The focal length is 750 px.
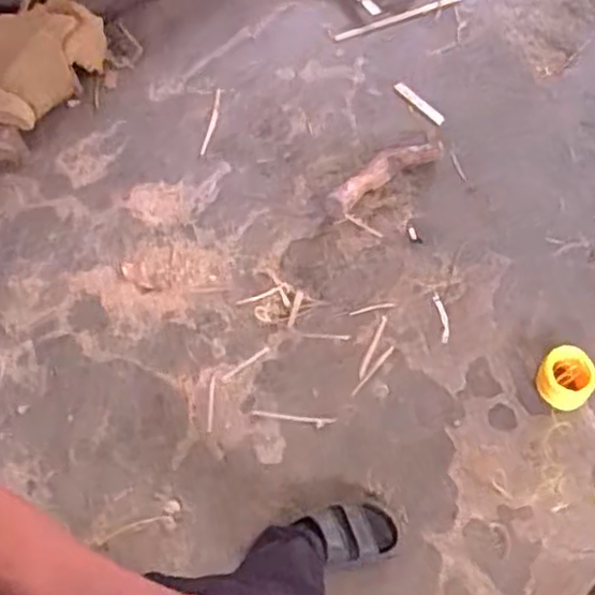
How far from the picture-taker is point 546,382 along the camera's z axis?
131.6cm

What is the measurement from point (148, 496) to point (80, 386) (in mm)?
261

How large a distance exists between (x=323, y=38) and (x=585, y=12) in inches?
24.98

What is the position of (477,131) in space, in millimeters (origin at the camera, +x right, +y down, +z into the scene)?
(399, -368, 1616)

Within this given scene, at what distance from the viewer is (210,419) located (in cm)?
139.7

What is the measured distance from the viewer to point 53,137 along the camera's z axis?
5.452 ft

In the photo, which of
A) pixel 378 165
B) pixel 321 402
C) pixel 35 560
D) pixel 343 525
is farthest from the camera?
pixel 378 165

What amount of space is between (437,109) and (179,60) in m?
0.613

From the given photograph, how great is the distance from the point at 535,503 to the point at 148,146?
105.9cm

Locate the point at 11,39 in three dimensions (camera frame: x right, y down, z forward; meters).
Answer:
(-0.591, -0.538, 1.597)

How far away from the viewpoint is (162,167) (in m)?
1.635

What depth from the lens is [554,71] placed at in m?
1.653

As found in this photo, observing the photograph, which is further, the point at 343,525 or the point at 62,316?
the point at 62,316

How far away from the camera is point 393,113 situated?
1665 mm

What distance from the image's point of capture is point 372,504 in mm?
1283

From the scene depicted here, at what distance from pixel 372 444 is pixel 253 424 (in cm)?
21.8

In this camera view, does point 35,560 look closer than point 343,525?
Yes

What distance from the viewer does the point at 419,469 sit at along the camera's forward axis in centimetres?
131.9

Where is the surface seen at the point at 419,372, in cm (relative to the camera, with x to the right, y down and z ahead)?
(23.2, 14.1, 140.7)

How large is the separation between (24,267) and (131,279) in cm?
24.5

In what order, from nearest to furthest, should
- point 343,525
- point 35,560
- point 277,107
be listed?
point 35,560 → point 343,525 → point 277,107

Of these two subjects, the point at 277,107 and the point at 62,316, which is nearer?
the point at 62,316

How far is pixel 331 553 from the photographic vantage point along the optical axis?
1221 mm
